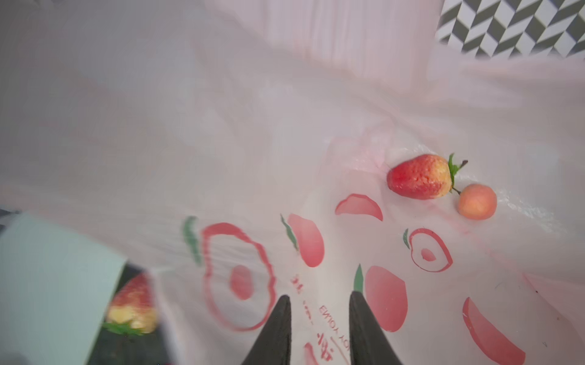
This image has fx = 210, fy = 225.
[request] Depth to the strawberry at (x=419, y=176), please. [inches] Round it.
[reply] about 10 inches
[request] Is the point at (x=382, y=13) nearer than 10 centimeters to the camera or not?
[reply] no
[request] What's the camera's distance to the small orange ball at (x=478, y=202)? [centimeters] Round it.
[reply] about 25 centimeters
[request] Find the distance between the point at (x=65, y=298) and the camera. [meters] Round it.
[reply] about 0.29 meters
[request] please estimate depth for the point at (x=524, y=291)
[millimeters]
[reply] about 210 millimeters
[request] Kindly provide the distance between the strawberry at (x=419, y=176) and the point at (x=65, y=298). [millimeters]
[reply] about 512 millimeters
